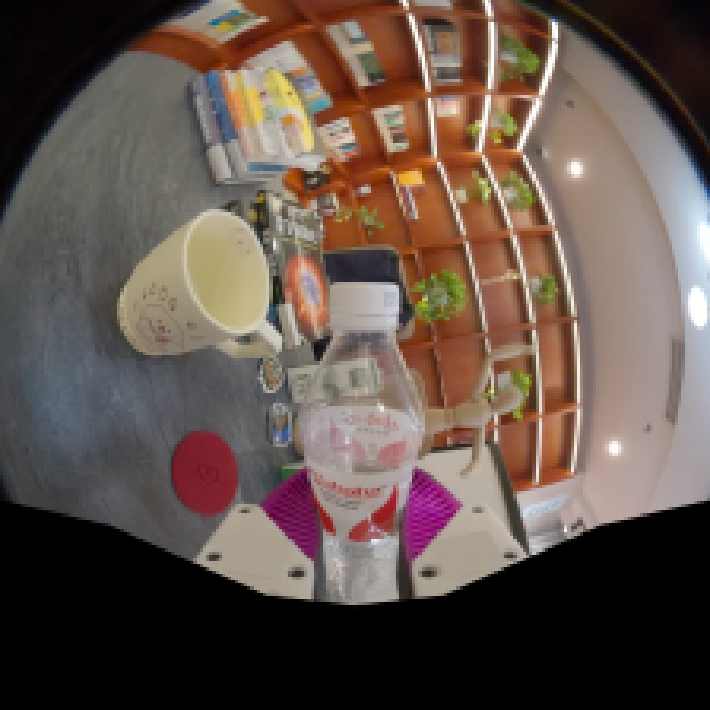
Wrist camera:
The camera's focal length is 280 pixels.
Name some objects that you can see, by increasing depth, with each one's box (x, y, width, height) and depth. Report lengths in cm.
1. white mug: [117, 209, 165, 149]; 20.6 cm
2. red round coaster: [171, 431, 67, 86]; 22.0 cm
3. book: [254, 190, 76, 152]; 38.3 cm
4. book: [371, 105, 38, 47]; 152.0 cm
5. green potted plant: [501, 171, 35, 41]; 172.7 cm
6. green potted plant: [456, 171, 35, 32]; 182.6 cm
7. green potted plant: [529, 273, 29, 31]; 184.1 cm
8. green potted plant: [482, 368, 50, 54]; 188.4 cm
9. wooden bookshelf: [133, 0, 450, 491]; 203.2 cm
10. green potted plant: [412, 269, 54, 54]; 205.0 cm
11. green potted plant: [336, 206, 48, 29]; 215.5 cm

